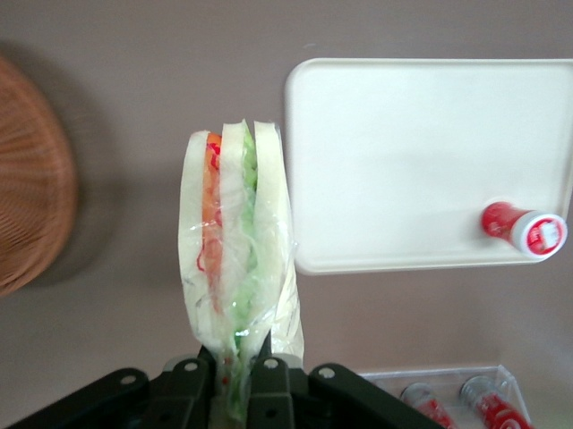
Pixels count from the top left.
### What is the distance between the camera and the surface at (18, 266), in mm?
402mm

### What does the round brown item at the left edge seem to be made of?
It looks like woven wicker or rattan.

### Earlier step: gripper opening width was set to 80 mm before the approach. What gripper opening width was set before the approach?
80 mm

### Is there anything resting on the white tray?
Yes, a red and white item.

### Quick one: depth of the surface at (7, 154), in mm?
392mm

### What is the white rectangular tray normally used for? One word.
Serving

